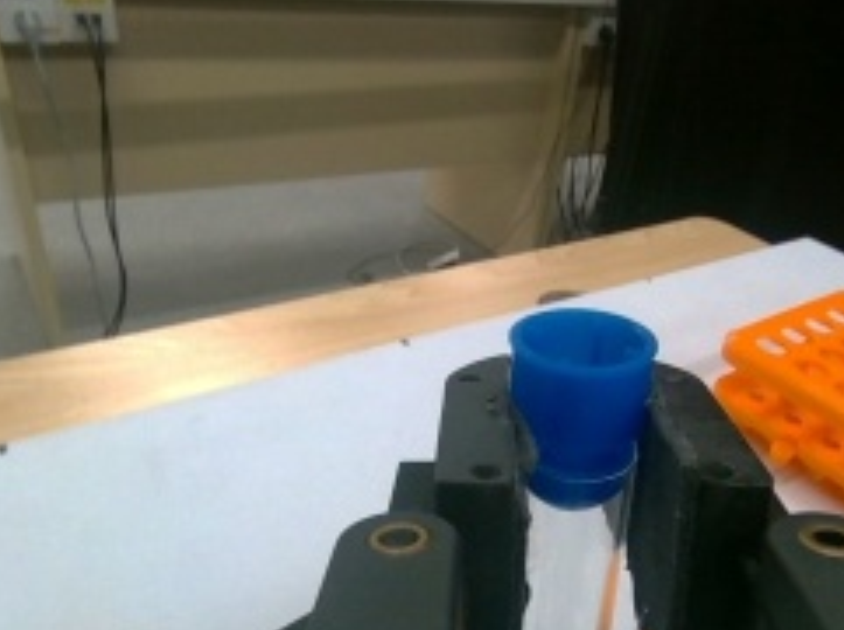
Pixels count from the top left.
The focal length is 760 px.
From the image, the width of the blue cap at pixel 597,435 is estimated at 0.6 inches.
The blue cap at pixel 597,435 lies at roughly 3.8 inches from the camera.
